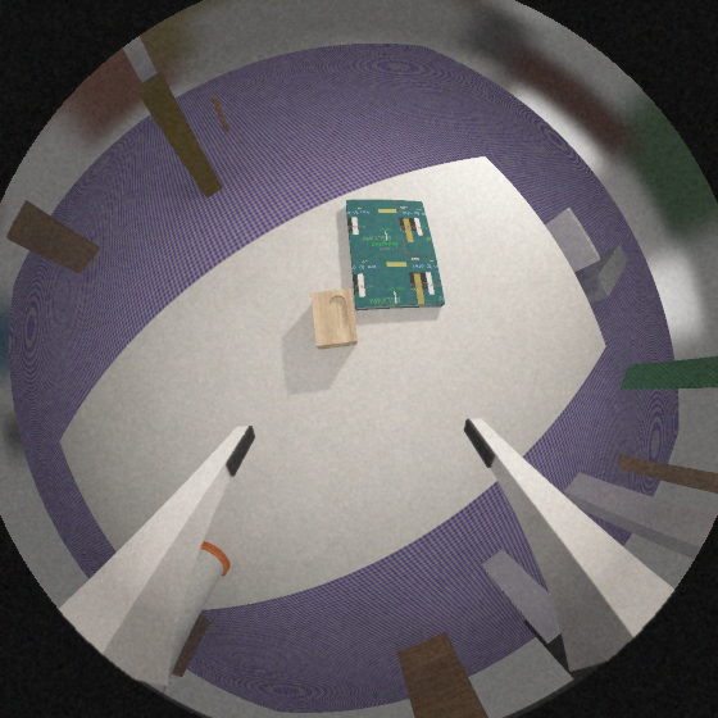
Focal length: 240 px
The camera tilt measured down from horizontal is 84 deg.
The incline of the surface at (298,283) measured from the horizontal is 0 deg.
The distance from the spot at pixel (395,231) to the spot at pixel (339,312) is 18 cm.
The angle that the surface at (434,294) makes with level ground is 0 deg.
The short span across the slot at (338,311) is 2 cm.
